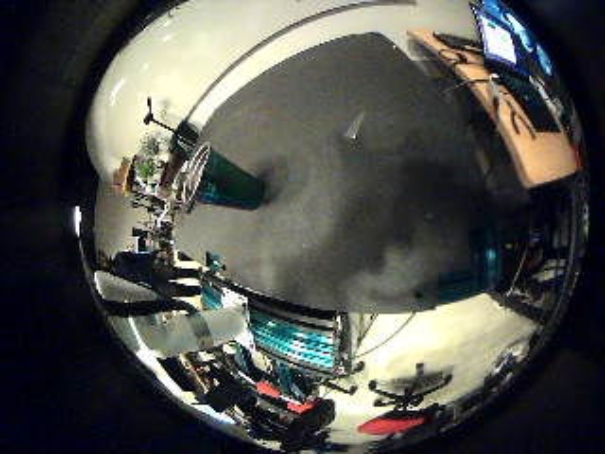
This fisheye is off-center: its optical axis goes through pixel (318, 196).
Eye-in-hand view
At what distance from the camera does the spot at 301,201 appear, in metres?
I'd estimate 0.224 m.
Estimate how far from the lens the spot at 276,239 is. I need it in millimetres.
I'd say 222 mm.
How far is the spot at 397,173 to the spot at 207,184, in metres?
About 0.255 m apart.
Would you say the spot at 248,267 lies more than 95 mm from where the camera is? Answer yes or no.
yes
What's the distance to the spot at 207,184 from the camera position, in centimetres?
I'd say 15.5 cm.
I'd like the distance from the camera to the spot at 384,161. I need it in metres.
0.191 m or so.
